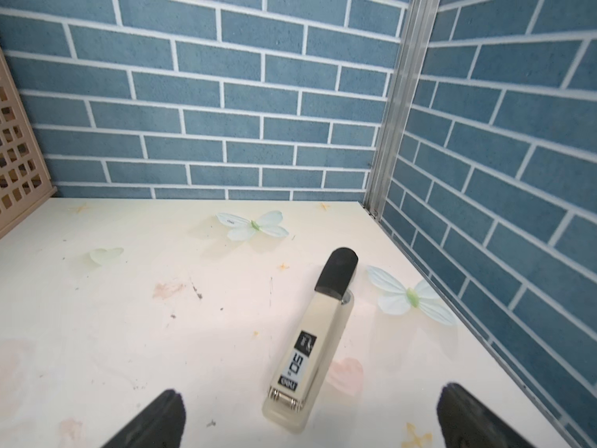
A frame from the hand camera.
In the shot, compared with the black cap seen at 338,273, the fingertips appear lower.
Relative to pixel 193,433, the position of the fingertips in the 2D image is higher.
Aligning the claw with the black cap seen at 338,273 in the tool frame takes 3.2 cm right and 4.7 cm down.
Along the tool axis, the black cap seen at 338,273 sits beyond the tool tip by 14.7 cm.
